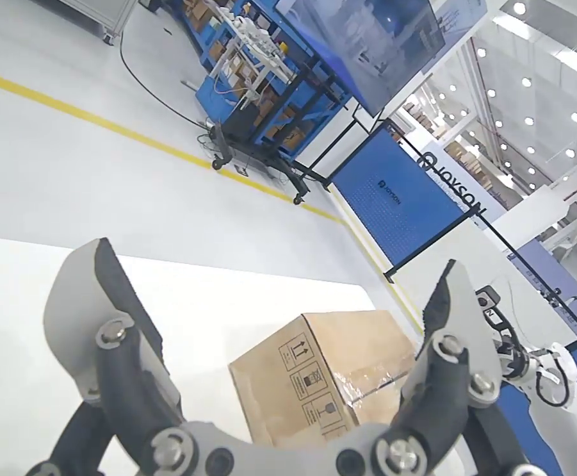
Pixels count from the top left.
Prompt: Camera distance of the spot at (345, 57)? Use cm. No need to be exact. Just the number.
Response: 228

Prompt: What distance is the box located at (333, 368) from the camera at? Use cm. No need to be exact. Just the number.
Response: 36

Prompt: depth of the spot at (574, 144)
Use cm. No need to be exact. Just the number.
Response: 513

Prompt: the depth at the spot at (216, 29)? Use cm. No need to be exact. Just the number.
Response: 385

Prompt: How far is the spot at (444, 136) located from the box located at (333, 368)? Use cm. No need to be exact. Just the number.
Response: 673

